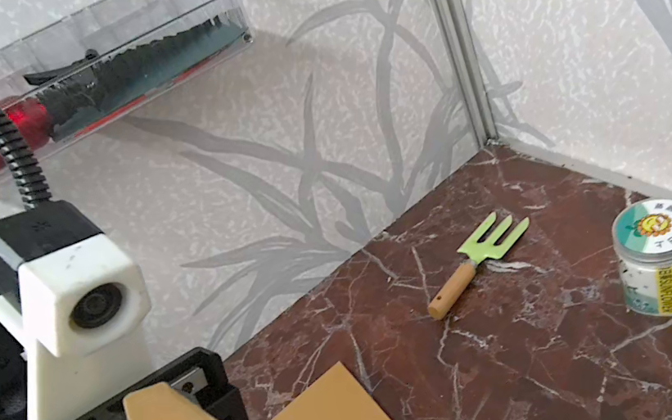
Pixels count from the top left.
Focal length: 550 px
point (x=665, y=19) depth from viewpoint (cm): 56.4
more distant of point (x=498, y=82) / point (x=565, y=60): point (x=498, y=82)
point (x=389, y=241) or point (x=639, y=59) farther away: point (x=389, y=241)
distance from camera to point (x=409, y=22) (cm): 85.8
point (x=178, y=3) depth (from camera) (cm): 72.1
